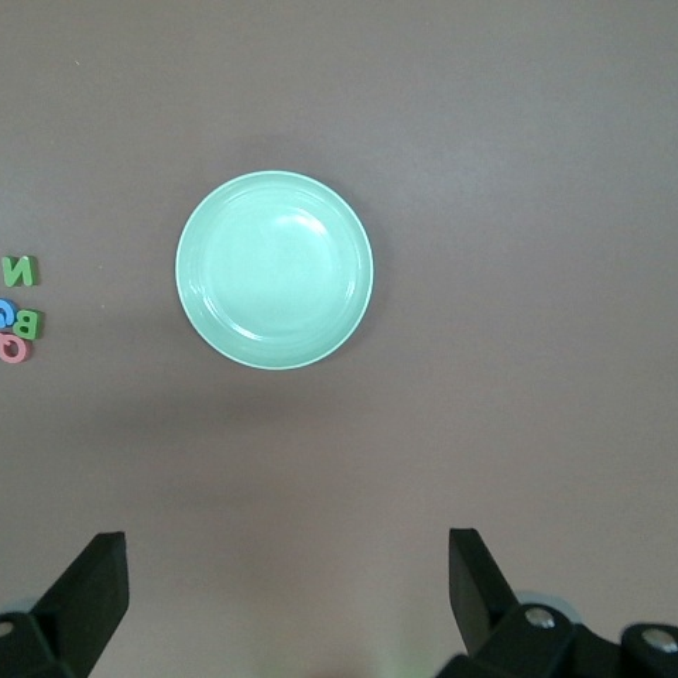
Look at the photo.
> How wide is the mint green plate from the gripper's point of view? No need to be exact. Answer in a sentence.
I'd estimate 20 cm.
